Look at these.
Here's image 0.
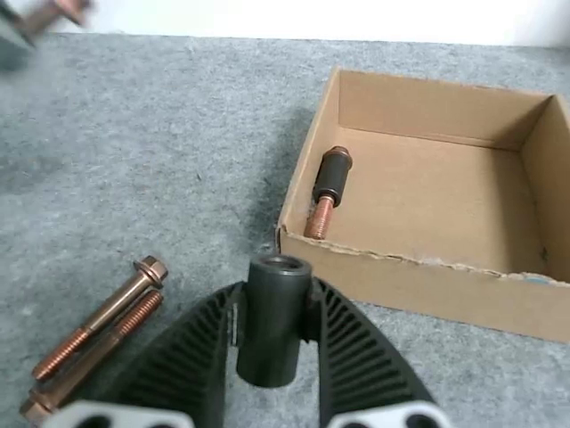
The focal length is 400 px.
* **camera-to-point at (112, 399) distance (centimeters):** 7.2
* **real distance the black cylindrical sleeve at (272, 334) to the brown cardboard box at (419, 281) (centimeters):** 9.9
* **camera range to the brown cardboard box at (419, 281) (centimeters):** 18.5
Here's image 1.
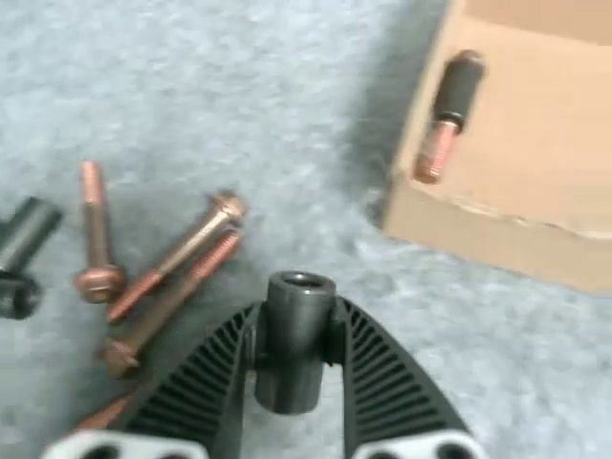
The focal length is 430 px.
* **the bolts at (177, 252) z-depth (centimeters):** 18.5
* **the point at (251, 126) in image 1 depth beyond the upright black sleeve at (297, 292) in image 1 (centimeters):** 12.1
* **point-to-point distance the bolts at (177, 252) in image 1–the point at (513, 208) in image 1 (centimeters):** 15.2
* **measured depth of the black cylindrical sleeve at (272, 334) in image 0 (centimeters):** 10.9
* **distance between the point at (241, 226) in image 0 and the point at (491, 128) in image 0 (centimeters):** 19.0
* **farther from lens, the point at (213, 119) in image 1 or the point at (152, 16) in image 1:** point at (152, 16) in image 1
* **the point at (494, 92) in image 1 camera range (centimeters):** 22.8
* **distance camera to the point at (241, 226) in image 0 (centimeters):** 24.7
